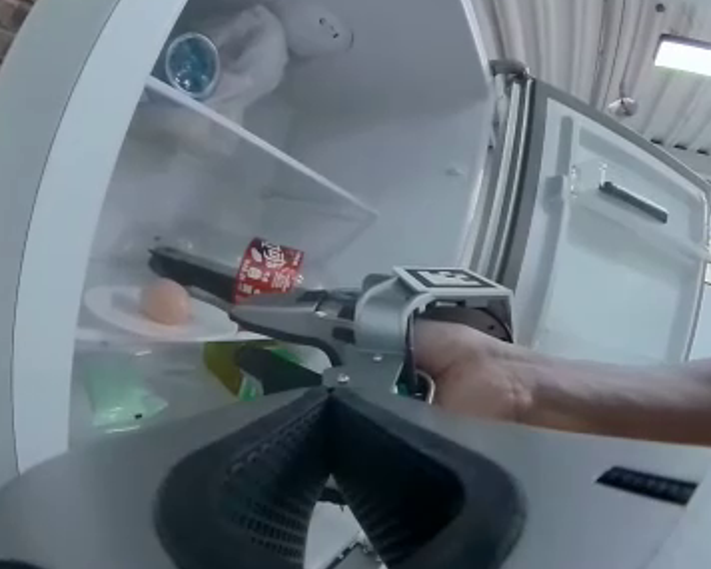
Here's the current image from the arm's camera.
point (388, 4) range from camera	26 cm
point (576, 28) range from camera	126 cm
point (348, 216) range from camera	52 cm
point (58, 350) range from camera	7 cm
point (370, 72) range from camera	41 cm
